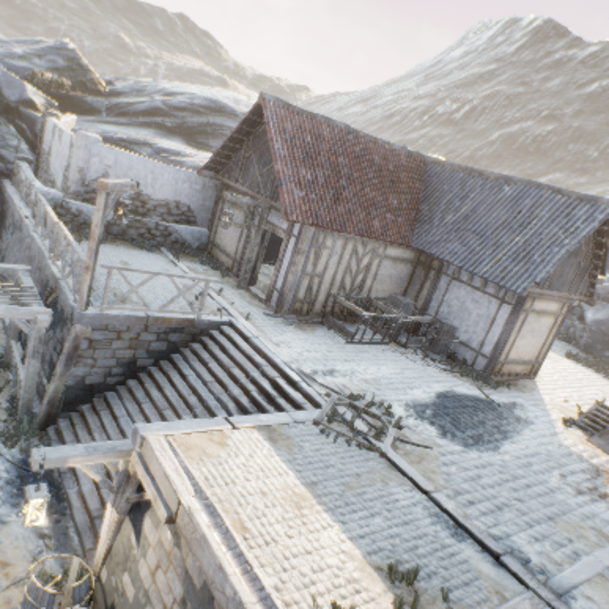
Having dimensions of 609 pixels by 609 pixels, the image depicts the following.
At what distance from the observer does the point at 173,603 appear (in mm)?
6732

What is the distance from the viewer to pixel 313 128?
16.4 m

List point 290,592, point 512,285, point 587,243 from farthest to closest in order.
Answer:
point 587,243, point 512,285, point 290,592

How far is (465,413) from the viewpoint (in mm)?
12848

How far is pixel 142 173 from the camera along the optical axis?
17877 mm

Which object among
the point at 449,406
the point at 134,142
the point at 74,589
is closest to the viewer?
the point at 74,589

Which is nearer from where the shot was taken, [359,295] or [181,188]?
[359,295]

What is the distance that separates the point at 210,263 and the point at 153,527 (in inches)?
466

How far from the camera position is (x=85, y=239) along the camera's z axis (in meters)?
16.6

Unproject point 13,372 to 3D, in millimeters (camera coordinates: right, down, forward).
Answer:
(-7848, 1822, 13160)

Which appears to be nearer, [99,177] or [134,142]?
[99,177]

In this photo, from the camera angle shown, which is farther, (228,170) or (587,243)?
(228,170)

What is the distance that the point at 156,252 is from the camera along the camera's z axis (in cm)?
1790

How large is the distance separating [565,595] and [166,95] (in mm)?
32781

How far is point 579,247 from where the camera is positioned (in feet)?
51.9

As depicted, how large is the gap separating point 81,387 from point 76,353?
1.01 metres

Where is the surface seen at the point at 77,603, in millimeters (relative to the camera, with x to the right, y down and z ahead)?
(-3500, 4605, 7484)

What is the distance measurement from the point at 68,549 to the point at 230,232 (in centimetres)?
1161

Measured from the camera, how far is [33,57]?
90.8 ft

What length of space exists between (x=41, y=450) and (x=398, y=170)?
1534 centimetres

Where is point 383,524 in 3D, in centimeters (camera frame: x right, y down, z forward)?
(119, 337, 766)

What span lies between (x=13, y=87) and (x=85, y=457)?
2260cm

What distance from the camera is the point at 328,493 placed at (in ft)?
26.1
